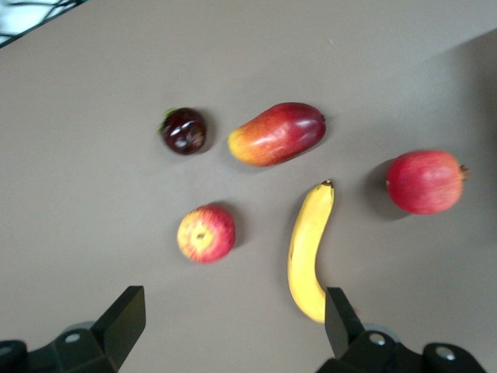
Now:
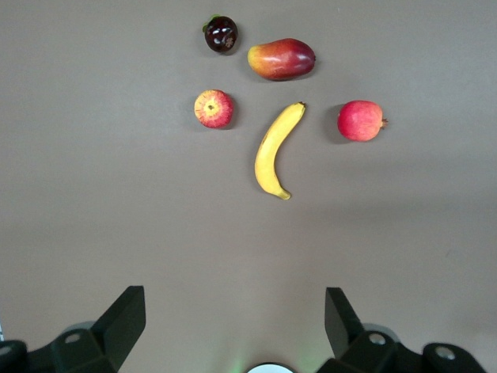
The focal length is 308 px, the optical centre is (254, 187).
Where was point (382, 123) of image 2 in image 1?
[461, 175]
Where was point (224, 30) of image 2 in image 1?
[186, 126]
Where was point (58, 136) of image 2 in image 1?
[28, 321]
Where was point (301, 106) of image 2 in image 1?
[328, 188]
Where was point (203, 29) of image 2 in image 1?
[159, 133]
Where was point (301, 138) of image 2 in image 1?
[341, 227]
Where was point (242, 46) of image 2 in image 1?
[218, 134]
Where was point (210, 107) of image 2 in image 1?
[199, 236]
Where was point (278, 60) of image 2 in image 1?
[273, 140]
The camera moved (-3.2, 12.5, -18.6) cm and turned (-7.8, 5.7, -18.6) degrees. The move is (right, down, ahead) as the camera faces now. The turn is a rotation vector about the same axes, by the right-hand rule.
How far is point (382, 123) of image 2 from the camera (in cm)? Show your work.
Same point in image 1: (461, 175)
Lens distortion: small
Corrected for the turn = (461, 175) rotated by (7.8, -5.7, 18.6) degrees = (420, 194)
Parallax in y = 194 − 123 = 71 px
Pixels from centre = 194 − 187 = 7 px
Depth = (focal length × move down − pixels from centre × move ahead) / parallax = (308 × 12.5 − 7 × (-18.6)) / 71 = (3850 − (-130.2)) / 71 = 3980.2 / 71 = 56.1 cm
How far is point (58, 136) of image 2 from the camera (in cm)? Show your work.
Same point in image 1: (28, 321)
Lens distortion: small
Corrected for the turn = (28, 321) rotated by (7.8, -5.7, 18.6) degrees = (-41, 197)
Parallax in x = -41 − 58 = -99 px
Pixels from centre = -41 − 254 = -295 px
Depth = (focal length × move right − pixels from centre × move ahead) / parallax = (308 × (-3.2) − (-295) × (-18.6)) / (-99) = (-985.6 − 5487) / (-99) = -6472.6 / (-99) = 65.4 cm
